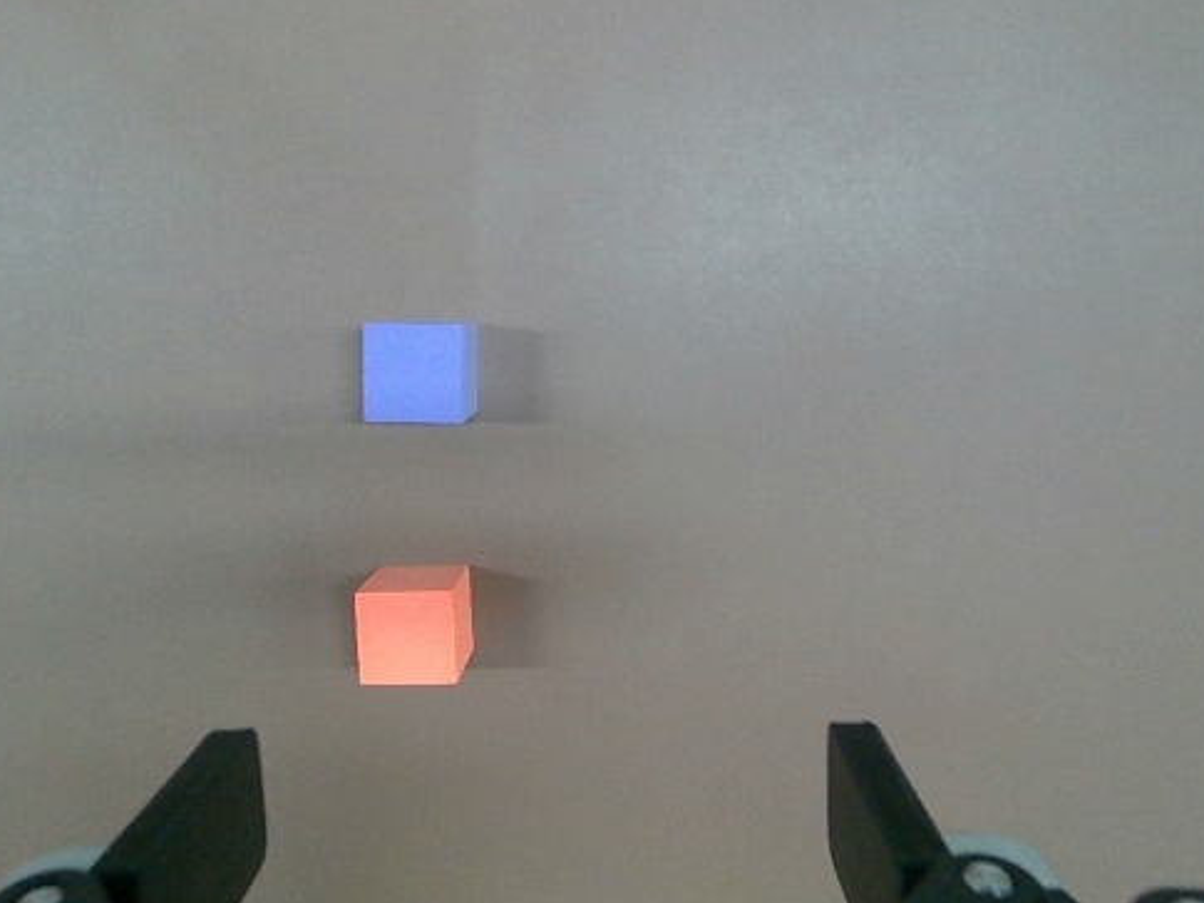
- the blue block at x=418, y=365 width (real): 2.7 in
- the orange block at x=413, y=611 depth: 23.5 in
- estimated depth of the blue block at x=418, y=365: 22.9 in
